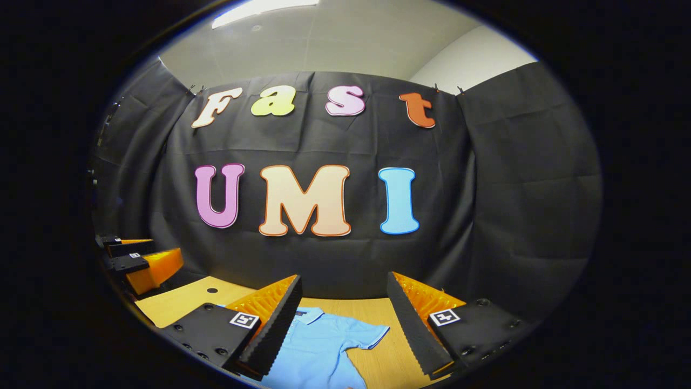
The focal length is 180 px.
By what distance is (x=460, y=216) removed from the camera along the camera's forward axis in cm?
71.7

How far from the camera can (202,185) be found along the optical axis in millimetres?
557

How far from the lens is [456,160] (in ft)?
2.531

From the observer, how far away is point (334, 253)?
63.6 centimetres

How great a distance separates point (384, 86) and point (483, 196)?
933mm

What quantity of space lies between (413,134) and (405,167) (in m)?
0.238

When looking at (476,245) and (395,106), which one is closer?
(476,245)

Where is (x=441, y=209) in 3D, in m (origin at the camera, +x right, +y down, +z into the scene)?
(0.438, 0.054, 0.701)

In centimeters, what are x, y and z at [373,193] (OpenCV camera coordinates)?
(11.3, -2.4, 69.0)

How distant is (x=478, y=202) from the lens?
2.370 ft

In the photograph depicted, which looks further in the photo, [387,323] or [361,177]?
[361,177]

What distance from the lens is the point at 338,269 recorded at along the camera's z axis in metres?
0.636

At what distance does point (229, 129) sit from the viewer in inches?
24.81

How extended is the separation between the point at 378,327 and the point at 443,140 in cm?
103.2

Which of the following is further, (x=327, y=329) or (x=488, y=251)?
(x=488, y=251)

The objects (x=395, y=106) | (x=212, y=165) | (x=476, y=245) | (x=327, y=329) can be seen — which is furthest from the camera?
(x=395, y=106)

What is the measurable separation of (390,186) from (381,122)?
0.381 metres

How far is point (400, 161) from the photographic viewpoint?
73.6cm

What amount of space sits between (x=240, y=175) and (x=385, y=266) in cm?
73.0

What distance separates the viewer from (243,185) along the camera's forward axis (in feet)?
2.017

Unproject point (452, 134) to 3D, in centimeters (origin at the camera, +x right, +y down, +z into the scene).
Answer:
(63.0, -43.1, 81.8)

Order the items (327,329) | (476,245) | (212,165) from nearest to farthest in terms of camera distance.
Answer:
1. (327,329)
2. (212,165)
3. (476,245)

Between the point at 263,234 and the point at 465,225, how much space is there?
93.7cm
